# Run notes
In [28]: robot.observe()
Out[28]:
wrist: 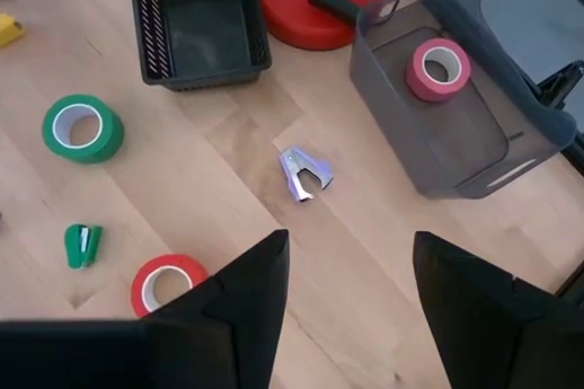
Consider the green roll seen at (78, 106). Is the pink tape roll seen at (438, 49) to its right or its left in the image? right
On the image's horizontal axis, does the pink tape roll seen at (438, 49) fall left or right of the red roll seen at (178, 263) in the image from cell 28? right
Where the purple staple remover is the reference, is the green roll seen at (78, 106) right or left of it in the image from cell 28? left
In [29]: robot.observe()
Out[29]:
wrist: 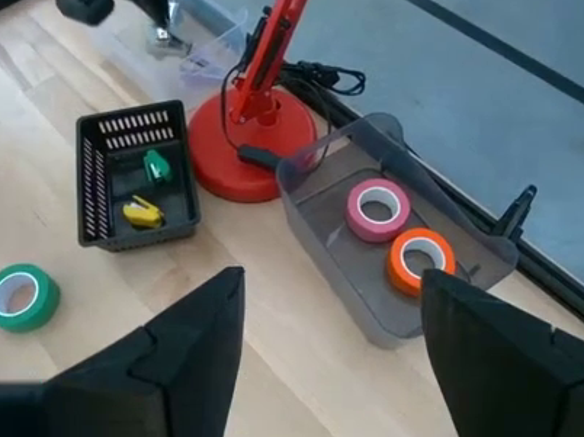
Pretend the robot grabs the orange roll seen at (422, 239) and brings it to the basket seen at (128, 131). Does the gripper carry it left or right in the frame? left
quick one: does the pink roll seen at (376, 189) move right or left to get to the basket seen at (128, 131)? left
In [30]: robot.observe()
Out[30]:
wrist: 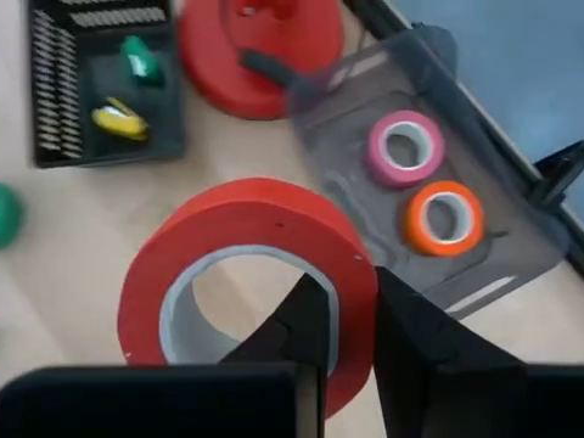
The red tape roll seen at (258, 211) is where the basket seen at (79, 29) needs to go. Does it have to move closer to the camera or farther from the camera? closer
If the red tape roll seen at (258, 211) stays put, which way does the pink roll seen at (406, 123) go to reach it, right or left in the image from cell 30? left
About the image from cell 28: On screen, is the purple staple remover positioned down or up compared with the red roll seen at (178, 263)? up
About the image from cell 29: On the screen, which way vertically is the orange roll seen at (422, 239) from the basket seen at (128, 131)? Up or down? down
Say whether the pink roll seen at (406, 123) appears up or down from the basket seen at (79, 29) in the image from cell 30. down
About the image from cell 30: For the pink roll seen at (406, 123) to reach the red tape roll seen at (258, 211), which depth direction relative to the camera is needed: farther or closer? closer
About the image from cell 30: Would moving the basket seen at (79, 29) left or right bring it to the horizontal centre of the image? right
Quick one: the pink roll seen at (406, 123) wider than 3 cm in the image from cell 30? yes
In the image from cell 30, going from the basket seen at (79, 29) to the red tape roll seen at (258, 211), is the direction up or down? down
